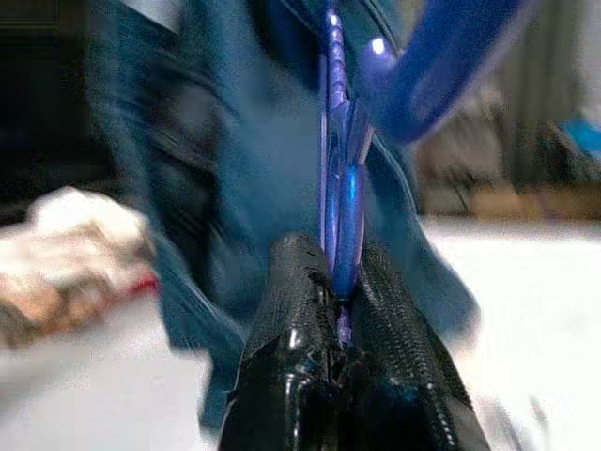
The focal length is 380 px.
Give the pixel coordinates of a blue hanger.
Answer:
[340, 188]

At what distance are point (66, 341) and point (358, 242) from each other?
19.23 inches

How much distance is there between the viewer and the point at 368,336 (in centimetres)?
6.3

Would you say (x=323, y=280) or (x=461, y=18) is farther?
(x=323, y=280)

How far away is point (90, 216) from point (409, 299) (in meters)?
0.598

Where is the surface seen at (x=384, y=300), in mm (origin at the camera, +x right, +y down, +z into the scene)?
(15, 14, 68)

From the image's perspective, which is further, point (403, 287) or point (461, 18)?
point (403, 287)

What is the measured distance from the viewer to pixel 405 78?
5.5cm

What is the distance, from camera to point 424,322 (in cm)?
6.6

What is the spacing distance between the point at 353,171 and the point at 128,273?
1.812ft

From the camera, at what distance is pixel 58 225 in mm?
559

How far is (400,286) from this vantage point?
72 millimetres

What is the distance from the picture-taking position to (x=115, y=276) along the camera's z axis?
535mm

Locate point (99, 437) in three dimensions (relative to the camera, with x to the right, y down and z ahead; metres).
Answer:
(-0.167, 0.176, 0.312)

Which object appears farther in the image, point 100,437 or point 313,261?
point 100,437

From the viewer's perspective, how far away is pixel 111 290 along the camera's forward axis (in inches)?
20.70

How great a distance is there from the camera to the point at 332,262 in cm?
7.7
